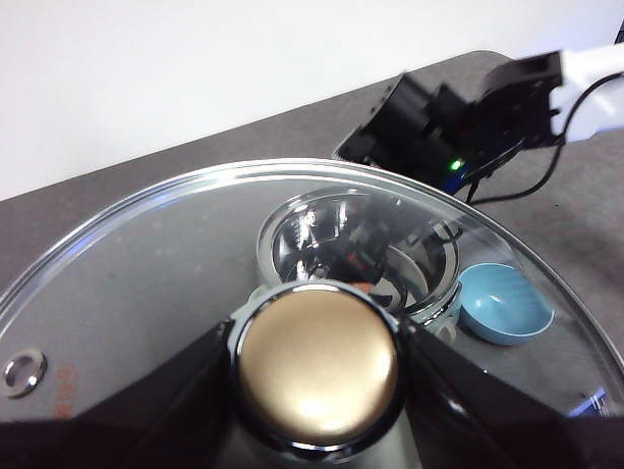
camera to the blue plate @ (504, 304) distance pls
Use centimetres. approximately 60.3 cm
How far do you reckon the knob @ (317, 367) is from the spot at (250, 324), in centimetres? approximately 1.9 cm
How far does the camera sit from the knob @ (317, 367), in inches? approximately 4.1 in
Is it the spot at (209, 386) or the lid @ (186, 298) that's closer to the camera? the spot at (209, 386)
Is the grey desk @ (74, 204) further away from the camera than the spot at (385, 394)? yes
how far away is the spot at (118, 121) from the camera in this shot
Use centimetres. approximately 86.3 cm
